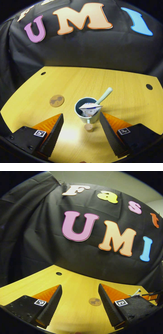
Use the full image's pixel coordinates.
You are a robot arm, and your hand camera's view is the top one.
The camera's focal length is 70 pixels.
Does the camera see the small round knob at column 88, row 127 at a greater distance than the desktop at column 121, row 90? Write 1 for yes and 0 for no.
0
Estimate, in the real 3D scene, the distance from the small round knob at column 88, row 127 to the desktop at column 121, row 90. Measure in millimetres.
280 mm
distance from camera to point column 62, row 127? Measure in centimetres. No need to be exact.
22 cm
